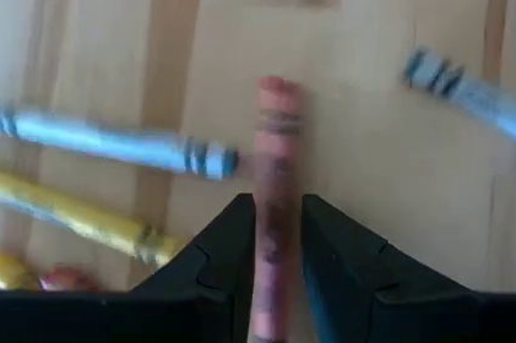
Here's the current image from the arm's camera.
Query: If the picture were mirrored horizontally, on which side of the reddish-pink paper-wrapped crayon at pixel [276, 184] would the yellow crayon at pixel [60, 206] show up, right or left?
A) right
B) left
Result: A) right
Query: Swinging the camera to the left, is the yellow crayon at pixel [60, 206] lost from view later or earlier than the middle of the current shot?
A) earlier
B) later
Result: B) later
